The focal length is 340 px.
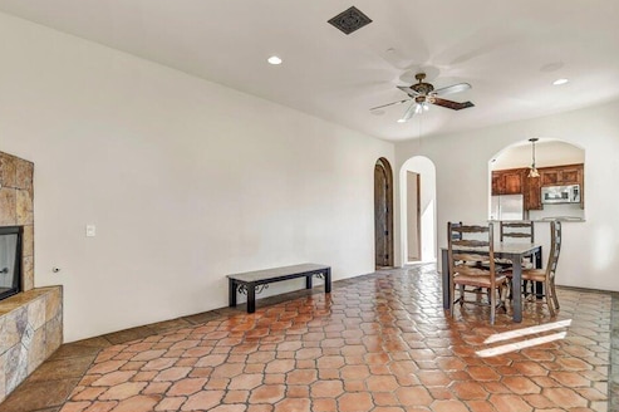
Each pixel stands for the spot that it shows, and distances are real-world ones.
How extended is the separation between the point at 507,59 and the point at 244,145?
133 inches

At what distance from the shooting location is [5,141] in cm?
303

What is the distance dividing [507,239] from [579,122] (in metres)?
2.21

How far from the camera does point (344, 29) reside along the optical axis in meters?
3.11

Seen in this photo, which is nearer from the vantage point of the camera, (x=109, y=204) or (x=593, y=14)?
(x=593, y=14)

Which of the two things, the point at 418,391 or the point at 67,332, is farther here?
the point at 67,332

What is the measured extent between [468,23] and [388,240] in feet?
17.4

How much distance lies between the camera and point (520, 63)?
3753 mm

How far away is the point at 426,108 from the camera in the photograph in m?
4.30

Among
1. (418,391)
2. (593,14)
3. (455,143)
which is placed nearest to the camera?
(418,391)

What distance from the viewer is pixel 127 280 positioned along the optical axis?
3649 millimetres

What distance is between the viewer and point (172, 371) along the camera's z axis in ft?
8.72

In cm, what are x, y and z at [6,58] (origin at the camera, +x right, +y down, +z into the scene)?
(-264, -128, 306)

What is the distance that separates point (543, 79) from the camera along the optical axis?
419 centimetres

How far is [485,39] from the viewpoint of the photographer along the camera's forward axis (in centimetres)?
326

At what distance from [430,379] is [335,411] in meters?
0.82

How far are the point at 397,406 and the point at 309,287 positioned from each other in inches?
135

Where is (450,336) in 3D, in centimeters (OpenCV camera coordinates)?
(141, 130, 328)

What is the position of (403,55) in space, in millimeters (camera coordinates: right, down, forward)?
(996, -1573, 3566)

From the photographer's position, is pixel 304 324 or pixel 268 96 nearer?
pixel 304 324

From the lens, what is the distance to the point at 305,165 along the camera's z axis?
5.72m

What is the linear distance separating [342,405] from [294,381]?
462 mm

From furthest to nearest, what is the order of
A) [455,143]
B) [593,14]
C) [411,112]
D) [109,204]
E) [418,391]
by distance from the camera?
[455,143] → [411,112] → [109,204] → [593,14] → [418,391]
